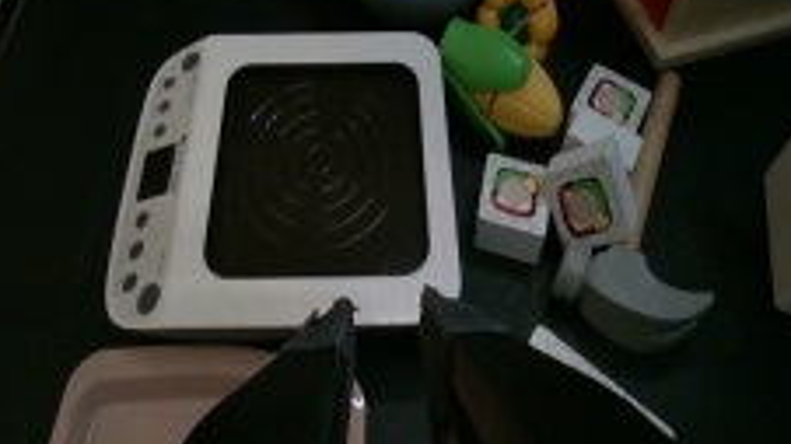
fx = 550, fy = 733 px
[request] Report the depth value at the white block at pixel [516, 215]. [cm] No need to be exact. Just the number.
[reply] 30
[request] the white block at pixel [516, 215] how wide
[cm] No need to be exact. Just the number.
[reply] 4
